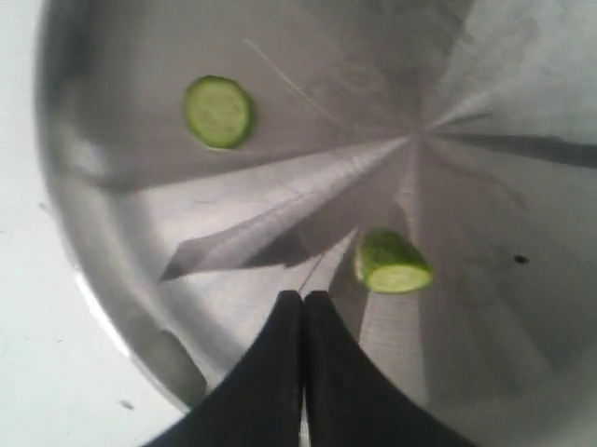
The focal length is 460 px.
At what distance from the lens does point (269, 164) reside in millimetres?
170

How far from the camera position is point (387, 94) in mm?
169

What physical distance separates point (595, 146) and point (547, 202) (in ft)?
0.09

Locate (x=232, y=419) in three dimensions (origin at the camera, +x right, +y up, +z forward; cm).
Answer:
(-0.9, -3.0, 6.5)

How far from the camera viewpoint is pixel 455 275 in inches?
6.85

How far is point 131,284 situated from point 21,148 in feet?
0.20

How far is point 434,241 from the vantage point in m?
0.17

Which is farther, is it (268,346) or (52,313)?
(52,313)

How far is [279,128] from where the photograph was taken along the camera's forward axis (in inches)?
6.63

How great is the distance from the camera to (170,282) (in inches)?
6.72

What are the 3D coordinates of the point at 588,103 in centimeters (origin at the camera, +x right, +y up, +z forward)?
(10.9, 3.7, 17.3)

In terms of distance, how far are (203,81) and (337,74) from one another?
4.8 cm

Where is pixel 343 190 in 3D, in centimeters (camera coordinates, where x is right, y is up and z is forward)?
(1.7, 0.5, 17.1)

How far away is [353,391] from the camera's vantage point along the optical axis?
7.3 cm

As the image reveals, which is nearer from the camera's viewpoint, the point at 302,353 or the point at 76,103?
the point at 302,353

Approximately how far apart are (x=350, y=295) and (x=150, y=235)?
0.08m

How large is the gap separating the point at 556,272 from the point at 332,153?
0.316ft

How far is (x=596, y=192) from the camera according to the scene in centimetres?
17.5

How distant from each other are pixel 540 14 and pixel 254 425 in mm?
174

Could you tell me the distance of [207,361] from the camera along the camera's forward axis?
0.561 ft

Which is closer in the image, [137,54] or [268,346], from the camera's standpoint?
[268,346]
